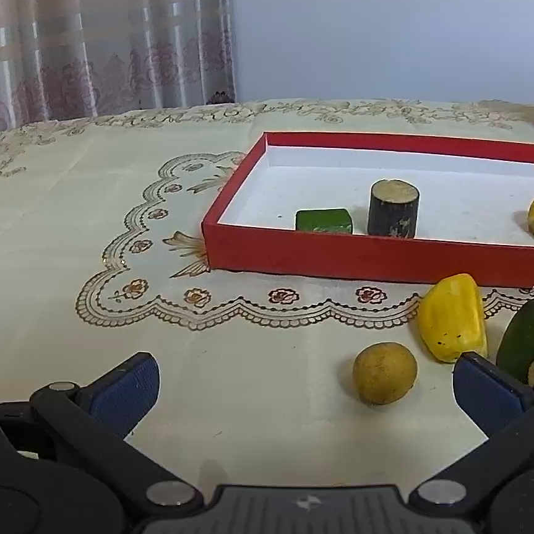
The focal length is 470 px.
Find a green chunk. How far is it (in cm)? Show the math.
Position in the image: (323, 221)
Opposite edges: (294, 221), (352, 221)
Apparent size = 352 - 294 = 58 px
Real size ~ 3.6 cm
Depth = focal length * real size / apparent size = 470 * 3.6 / 58 = 29.2 cm
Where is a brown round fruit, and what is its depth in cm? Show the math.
Position in the image: (385, 373)
Opposite edges: (352, 377), (418, 370)
Apparent size = sqrt((418 - 352)**2 + (377 - 370)**2) = 66 px
Real size ~ 3.0 cm
Depth = focal length * real size / apparent size = 470 * 3.0 / 66 = 21.4 cm
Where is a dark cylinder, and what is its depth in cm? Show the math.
Position in the image: (392, 208)
Opposite edges: (369, 206), (418, 211)
Apparent size = sqrt((418 - 369)**2 + (211 - 206)**2) = 49 px
Real size ~ 3.3 cm
Depth = focal length * real size / apparent size = 470 * 3.3 / 49 = 31.7 cm
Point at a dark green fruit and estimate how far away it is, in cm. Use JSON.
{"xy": [529, 336], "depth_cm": 20.2}
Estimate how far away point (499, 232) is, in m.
0.337
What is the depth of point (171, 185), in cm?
42.5
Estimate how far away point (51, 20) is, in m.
0.811
